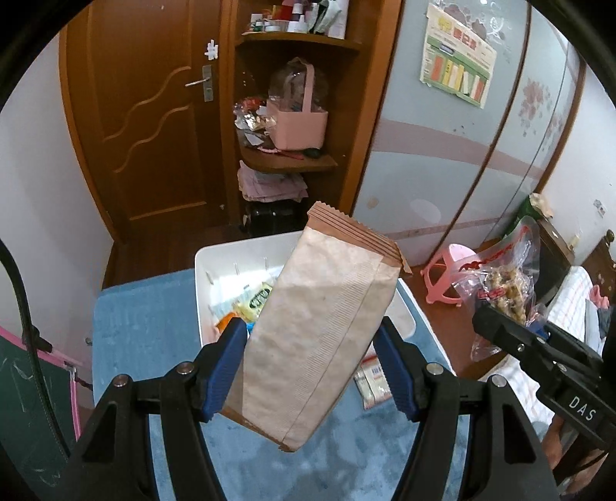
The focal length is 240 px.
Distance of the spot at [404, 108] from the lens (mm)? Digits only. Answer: 569
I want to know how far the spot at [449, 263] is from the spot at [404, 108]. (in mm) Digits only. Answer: 872
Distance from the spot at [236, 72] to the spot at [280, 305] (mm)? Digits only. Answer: 1151
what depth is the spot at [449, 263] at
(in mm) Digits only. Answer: 1122
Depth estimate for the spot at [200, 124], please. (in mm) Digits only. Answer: 945
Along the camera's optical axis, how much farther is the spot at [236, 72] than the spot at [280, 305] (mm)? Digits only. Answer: 680
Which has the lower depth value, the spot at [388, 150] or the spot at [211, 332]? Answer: spot at [211, 332]
